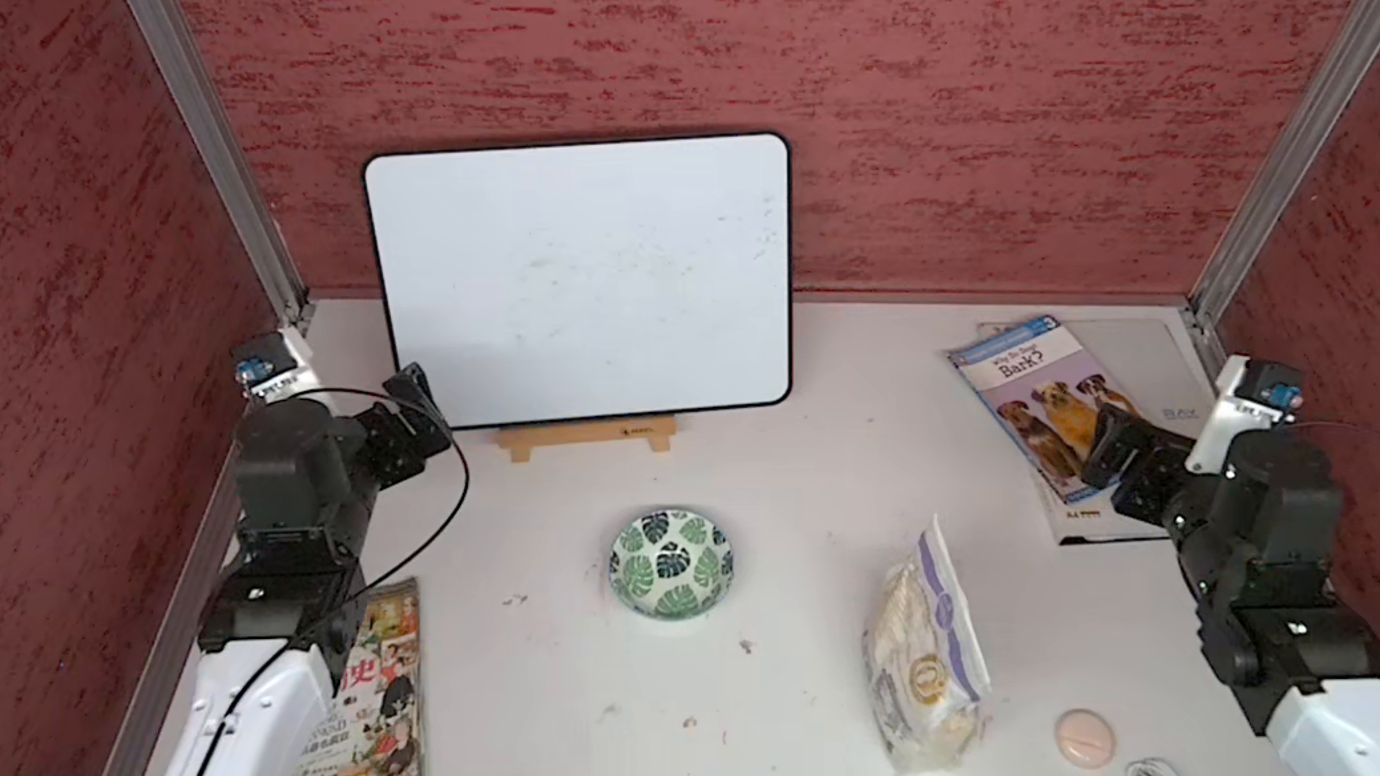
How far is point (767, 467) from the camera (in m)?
1.062
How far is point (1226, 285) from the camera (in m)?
1.235
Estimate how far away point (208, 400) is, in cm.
108.4
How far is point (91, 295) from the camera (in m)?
0.874
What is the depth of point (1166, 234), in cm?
119.8
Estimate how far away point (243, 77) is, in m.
1.034
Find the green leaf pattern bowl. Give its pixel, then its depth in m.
(665, 562), 0.980 m
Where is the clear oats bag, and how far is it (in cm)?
(929, 678), 76.7 cm
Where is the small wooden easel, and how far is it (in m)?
(658, 432), 1.058 m
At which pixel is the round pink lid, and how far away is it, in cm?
(1085, 736), 87.1 cm
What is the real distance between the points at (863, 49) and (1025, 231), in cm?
34.9
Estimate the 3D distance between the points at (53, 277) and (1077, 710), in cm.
99.1
